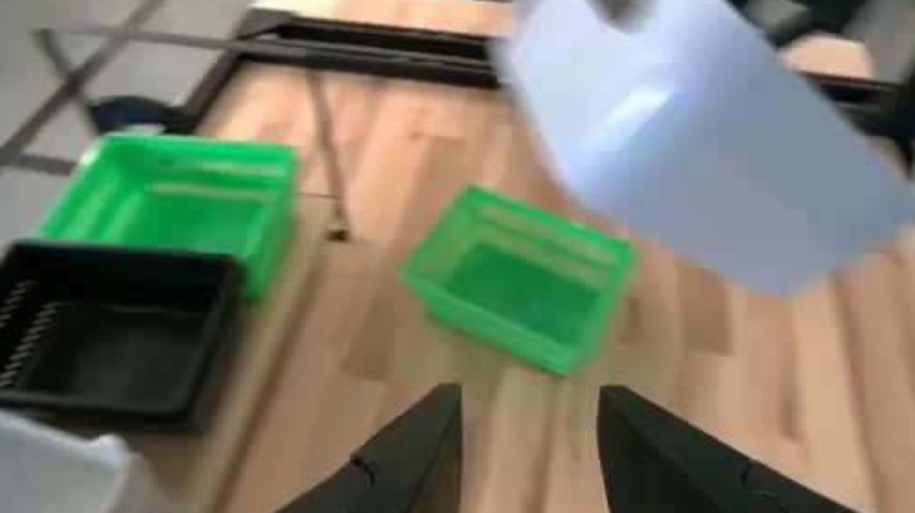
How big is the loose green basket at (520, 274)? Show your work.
True span: about 15.7 cm
Edges: (425, 233), (610, 317)
Span in pixels = sqrt((610 - 425)^2 + (317 - 233)^2) = 203 px
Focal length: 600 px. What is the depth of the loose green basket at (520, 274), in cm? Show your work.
Distance = focal length * true span / span in pixels = 600 * 15.7 / 203 = 46.4 cm
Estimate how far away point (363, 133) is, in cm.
62.1
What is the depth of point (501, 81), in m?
0.661
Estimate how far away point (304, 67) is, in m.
0.688
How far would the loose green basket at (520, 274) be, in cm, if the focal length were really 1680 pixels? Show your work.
Distance = focal length * true span / span in pixels = 1680 * 15.7 / 203 = 129.9 cm
